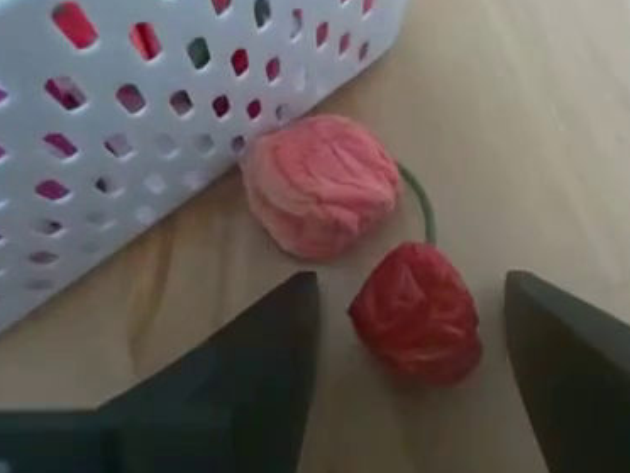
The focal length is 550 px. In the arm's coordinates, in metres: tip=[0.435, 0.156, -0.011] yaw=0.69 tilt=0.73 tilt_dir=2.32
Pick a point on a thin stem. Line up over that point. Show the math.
Thin stem: pixel (407, 173)
Going straight down, the gripper lands at: (420, 287)
Offset right in the picture ≈ -0.002 m
Offset up in the picture ≈ 0.025 m
Picture right, in the arm's axes = (cos(yaw), sin(yaw)) = (cos(0.69), sin(0.69)) = (0.771, 0.637)
Picture up, in the arm's axes = (-sin(yaw), cos(yaw)) = (-0.637, 0.771)
Move = offset right × picture right + offset up × picture up = -0.002 × (0.771, 0.637) + 0.025 × (-0.637, 0.771) = (-0.017, 0.018) m
New position = tip + move = (0.435, 0.156) + (-0.017, 0.018) = (0.418, 0.174) m
Length of the move = √((-0.017)² + 0.018²) = 0.025 m
Lined up before moving (within 0.02 m)? 0.025 ≥ 0.02, so no
